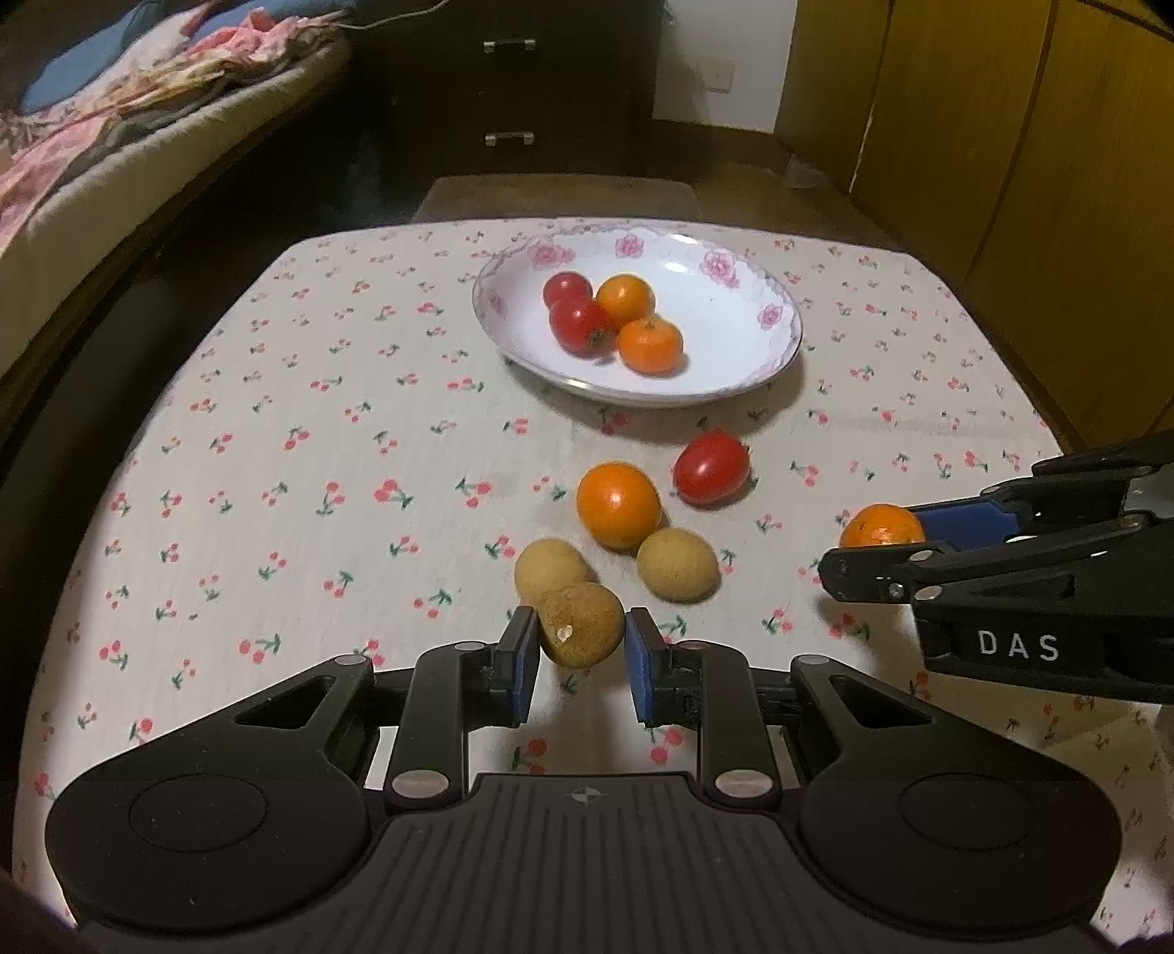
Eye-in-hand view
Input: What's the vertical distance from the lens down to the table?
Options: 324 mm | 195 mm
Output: 195 mm
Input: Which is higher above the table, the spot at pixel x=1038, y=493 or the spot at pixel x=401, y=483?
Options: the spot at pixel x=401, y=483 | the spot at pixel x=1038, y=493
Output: the spot at pixel x=1038, y=493
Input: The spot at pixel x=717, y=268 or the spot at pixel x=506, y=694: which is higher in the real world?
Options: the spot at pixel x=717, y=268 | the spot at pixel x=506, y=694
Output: the spot at pixel x=506, y=694
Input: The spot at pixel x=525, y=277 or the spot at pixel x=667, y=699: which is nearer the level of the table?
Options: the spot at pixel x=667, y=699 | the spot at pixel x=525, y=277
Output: the spot at pixel x=525, y=277
